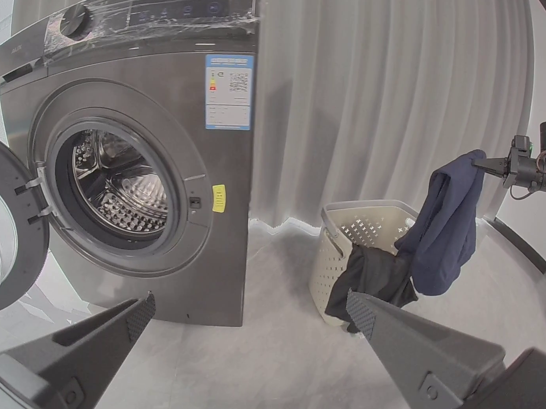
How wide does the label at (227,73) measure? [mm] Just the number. 69
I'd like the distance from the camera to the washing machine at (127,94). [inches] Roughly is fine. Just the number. 11
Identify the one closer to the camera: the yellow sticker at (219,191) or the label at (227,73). label
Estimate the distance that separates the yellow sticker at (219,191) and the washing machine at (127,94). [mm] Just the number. 224
